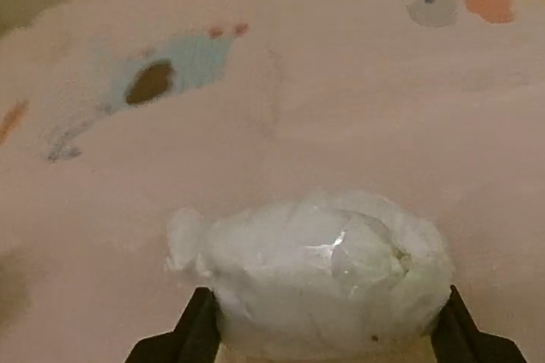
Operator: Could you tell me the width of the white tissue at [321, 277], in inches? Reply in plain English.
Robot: From the image, the width of the white tissue at [321, 277] is estimated at 1.5 in.
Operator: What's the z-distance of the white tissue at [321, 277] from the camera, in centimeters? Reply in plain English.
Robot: The distance from the camera to the white tissue at [321, 277] is 10.2 cm.
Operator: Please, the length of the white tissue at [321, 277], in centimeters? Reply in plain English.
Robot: The real-world length of the white tissue at [321, 277] comes to approximately 5.7 cm.
